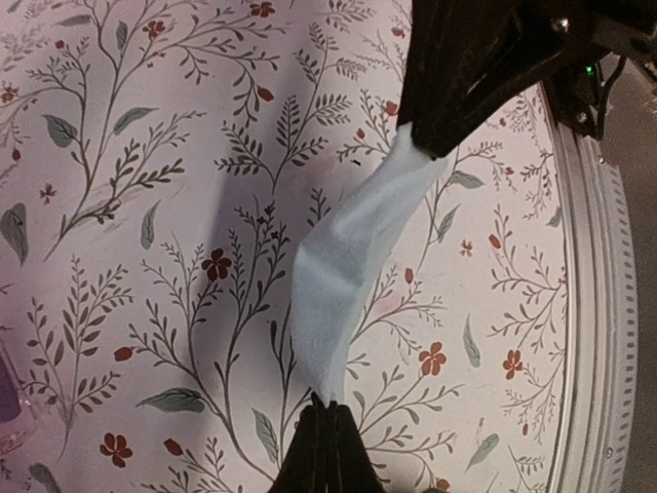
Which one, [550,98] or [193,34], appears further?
[550,98]

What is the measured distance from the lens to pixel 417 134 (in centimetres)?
9.6

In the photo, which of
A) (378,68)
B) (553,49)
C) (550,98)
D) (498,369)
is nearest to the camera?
(553,49)

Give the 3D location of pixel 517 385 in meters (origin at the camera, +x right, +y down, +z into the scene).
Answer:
(0.123, 0.092, 0.189)

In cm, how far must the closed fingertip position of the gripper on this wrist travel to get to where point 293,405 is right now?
6.7

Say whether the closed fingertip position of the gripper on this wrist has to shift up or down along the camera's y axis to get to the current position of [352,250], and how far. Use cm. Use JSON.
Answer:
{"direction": "up", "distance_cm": 4.9}

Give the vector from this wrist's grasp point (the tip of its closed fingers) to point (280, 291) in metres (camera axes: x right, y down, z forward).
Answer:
(-0.022, -0.028, 0.072)

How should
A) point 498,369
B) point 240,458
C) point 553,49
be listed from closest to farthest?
point 553,49, point 240,458, point 498,369

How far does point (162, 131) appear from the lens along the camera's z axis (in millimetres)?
168

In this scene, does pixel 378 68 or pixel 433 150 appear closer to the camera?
pixel 433 150

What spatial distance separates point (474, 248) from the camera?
202mm

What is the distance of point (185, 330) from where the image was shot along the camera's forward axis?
0.488ft

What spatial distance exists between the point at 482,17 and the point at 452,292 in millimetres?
152

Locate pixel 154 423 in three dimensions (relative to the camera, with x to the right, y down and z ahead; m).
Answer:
(-0.079, 0.084, 0.133)

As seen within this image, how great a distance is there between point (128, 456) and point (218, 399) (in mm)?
55

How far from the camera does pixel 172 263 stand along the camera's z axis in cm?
15.4

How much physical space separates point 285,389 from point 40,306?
0.128 metres

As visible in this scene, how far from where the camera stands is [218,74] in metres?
0.185

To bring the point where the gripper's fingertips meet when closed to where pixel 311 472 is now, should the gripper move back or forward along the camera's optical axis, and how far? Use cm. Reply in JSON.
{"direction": "back", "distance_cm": 3.3}

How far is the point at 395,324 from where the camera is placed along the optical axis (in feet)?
0.579

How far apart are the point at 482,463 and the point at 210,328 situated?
0.178 meters

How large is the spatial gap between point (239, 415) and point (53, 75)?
0.225 meters

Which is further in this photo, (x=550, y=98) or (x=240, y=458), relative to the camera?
(x=550, y=98)

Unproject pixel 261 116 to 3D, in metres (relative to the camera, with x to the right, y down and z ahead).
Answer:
(-0.036, -0.070, 0.185)

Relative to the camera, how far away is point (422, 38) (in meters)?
0.084

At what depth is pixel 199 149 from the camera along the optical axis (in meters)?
0.171

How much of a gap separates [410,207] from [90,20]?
244mm
